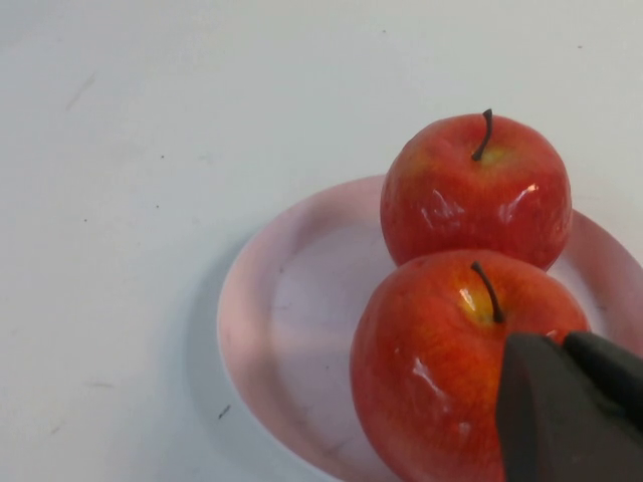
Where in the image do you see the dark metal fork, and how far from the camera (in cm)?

dark metal fork not visible

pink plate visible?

yes

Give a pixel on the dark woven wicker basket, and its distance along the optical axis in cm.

not visible

